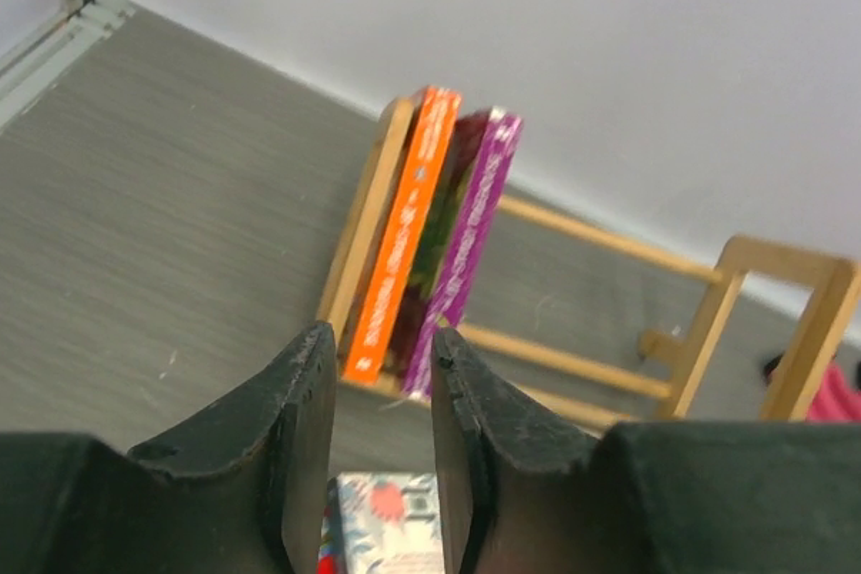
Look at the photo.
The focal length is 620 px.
Answer right or left: which side of the gripper is the purple book at 489,129 on in the image?
right

Does the straight-line distance between the gripper's fingertips and the pale floral book at 383,501 exceed 40 centimetres? Return a boolean.
False

